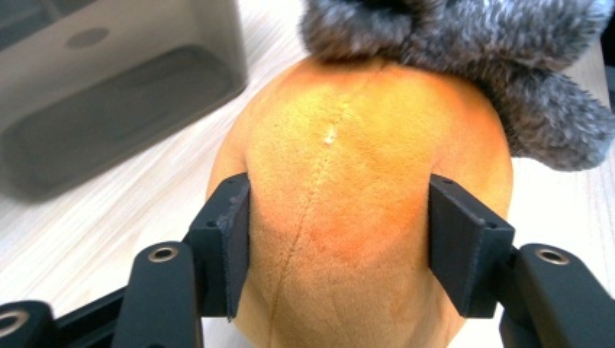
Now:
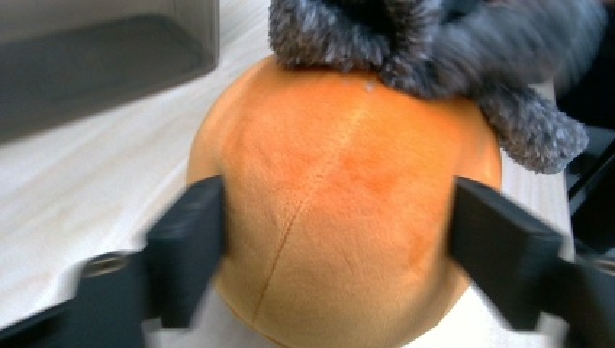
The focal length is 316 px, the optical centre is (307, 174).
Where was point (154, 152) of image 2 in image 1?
[200, 176]
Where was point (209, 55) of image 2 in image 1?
[238, 77]
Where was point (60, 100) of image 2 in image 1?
[119, 139]
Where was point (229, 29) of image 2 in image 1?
[254, 48]
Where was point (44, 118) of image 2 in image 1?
[109, 157]
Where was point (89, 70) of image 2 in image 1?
[138, 107]
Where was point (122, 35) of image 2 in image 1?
[162, 70]
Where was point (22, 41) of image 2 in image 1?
[85, 90]
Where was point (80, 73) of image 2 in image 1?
[132, 111]
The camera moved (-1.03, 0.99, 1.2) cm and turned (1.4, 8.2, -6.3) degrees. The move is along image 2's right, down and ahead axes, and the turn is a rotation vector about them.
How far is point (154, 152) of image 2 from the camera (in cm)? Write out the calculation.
Same point in image 1: (200, 176)
Lens distortion: small
Corrected for the turn = (200, 176) rotated by (-1.4, -8.2, 6.3) degrees = (147, 169)
Parallax in y = 169 - 152 = 17 px
Pixels from centre = 169 - 174 = -5 px
Depth = (focal length * move down - pixels from centre * move ahead) / parallax = (316 * 0.99 - (-5) * 1.2) / 17 = (312.84 - (-6)) / 17 = 318.84 / 17 = 18.8 cm
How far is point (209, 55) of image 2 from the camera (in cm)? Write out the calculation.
Same point in image 1: (238, 77)
Lens distortion: small
Corrected for the turn = (238, 77) rotated by (-1.4, -8.2, 6.3) degrees = (201, 72)
Parallax in y = 72 - 55 = 17 px
Pixels from centre = 72 - 174 = -102 px
Depth = (focal length * move down - pixels from centre * move ahead) / parallax = (316 * 0.99 - (-102) * 1.2) / 17 = (312.84 - (-122.4)) / 17 = 435.24 / 17 = 25.6 cm
